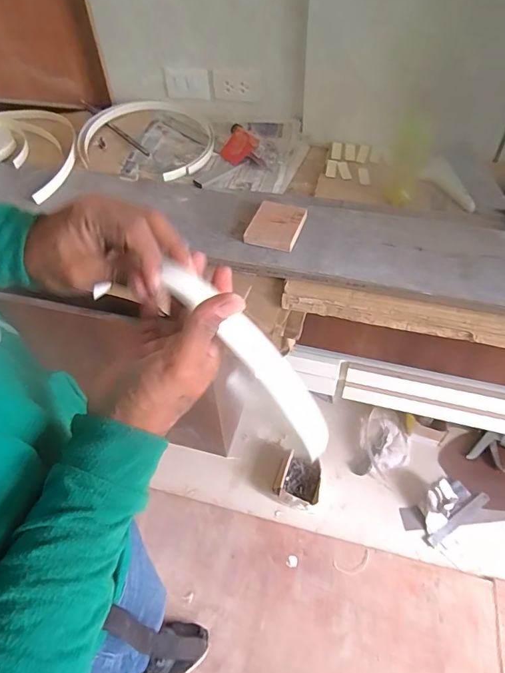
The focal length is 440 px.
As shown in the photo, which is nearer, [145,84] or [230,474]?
[145,84]

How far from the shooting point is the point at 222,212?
934 mm

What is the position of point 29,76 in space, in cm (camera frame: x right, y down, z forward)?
(-62.5, -72.9, 119.4)

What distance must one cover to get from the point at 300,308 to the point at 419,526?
0.829m

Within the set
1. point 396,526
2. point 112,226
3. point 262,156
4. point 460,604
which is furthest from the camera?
point 396,526

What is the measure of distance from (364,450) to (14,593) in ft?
4.073

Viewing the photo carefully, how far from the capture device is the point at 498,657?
3.464ft

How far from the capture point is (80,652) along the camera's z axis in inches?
10.38

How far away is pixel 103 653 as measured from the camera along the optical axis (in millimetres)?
464

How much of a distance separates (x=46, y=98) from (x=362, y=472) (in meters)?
1.441

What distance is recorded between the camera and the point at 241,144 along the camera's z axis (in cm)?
103.2

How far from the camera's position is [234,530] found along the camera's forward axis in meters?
1.246

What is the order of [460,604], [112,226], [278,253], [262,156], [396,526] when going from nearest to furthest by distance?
1. [112,226]
2. [278,253]
3. [262,156]
4. [460,604]
5. [396,526]

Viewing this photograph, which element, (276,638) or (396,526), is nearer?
(276,638)

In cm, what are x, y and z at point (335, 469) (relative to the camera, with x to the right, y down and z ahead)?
(25.6, 40.9, 136.0)

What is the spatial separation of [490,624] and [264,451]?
0.704 m

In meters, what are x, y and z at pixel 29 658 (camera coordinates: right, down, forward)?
(-0.123, 0.177, 0.243)

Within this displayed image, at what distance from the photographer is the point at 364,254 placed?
2.655ft

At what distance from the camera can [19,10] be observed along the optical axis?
3.517ft

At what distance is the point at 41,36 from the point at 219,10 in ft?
1.535

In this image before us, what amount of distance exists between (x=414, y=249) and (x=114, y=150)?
2.468 ft

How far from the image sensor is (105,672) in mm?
471
